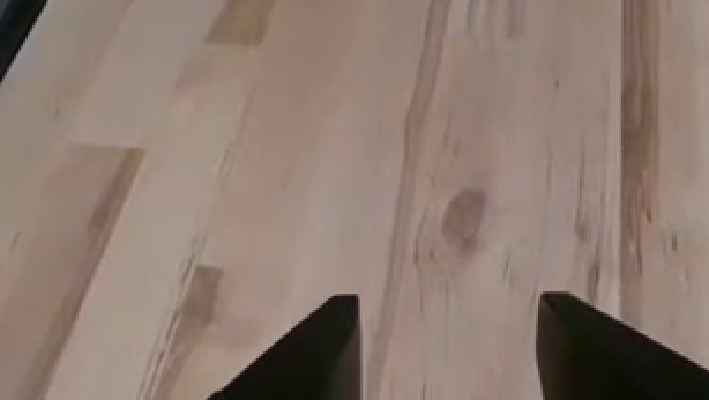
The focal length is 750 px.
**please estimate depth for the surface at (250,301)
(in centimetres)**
about 31.7 cm

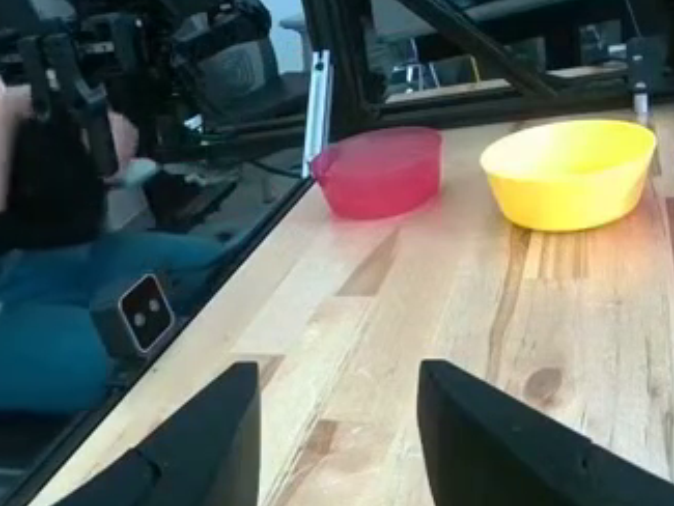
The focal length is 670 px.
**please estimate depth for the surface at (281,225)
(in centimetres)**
about 62.3 cm

